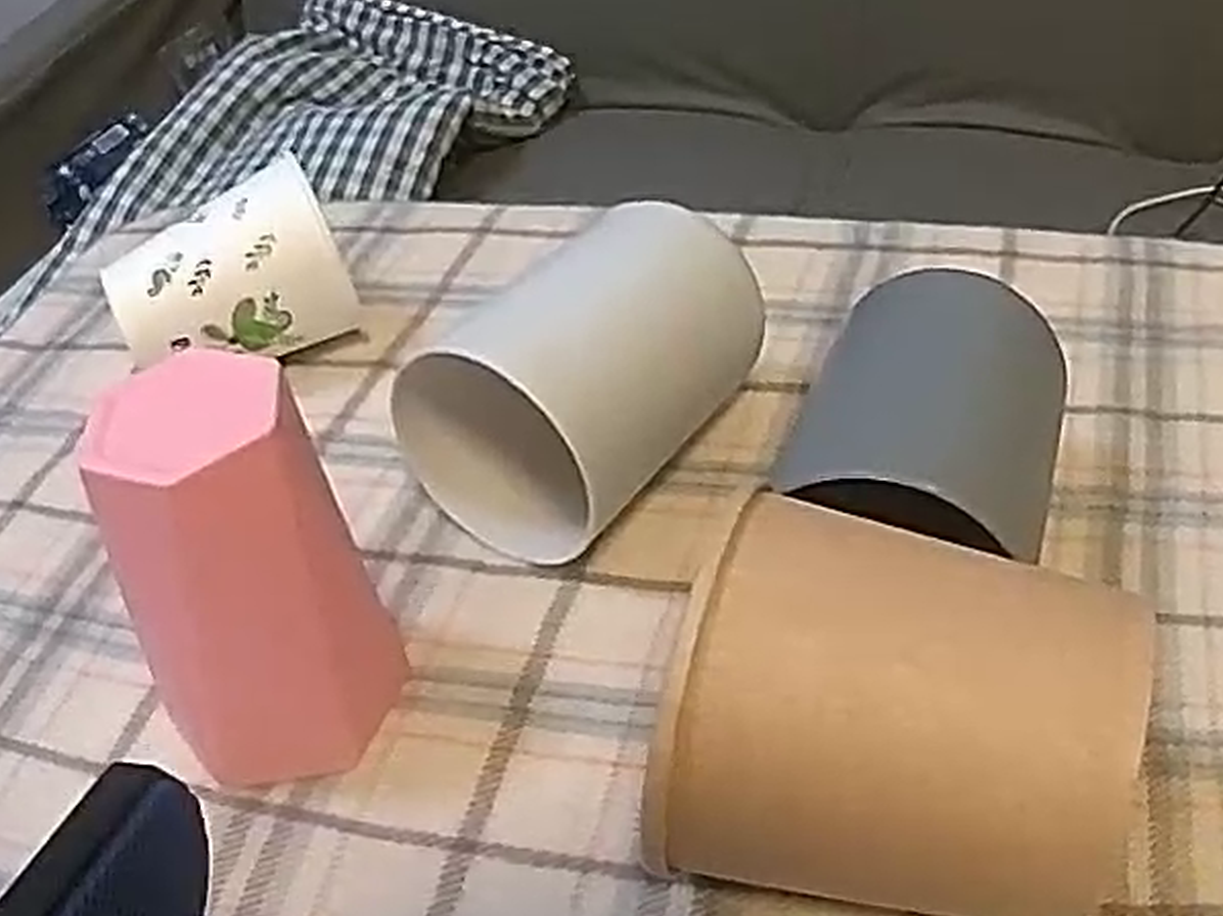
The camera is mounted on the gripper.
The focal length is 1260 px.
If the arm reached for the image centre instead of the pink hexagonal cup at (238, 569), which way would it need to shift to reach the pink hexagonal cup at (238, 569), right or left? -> Left.
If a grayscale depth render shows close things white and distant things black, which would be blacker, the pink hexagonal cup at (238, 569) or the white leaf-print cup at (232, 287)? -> The white leaf-print cup.
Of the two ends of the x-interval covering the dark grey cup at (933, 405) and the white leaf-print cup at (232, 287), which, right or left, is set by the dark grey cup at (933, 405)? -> Right.
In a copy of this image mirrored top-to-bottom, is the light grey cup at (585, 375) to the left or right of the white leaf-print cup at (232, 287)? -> Right.
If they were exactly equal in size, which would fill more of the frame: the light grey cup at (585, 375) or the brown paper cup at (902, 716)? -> The brown paper cup.
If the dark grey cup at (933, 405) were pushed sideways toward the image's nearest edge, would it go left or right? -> Right.
